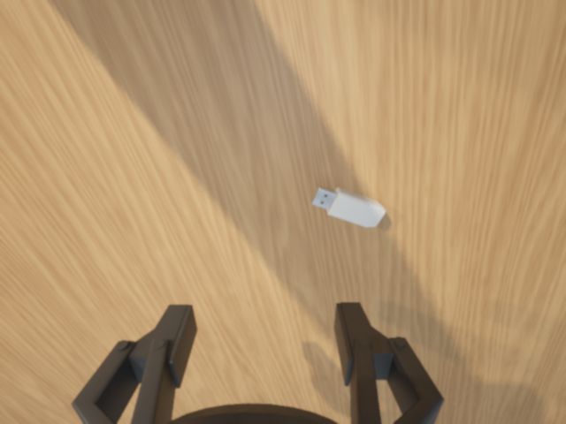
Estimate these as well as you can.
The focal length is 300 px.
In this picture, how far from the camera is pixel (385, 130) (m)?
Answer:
Roughly 0.172 metres.
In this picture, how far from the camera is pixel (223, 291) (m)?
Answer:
Roughly 0.237 metres.
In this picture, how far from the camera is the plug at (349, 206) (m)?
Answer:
Roughly 0.186 metres.
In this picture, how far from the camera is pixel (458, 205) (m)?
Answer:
Roughly 0.198 metres.
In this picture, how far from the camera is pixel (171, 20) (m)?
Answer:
Roughly 0.143 metres.
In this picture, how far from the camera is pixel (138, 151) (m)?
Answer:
Roughly 0.177 metres.
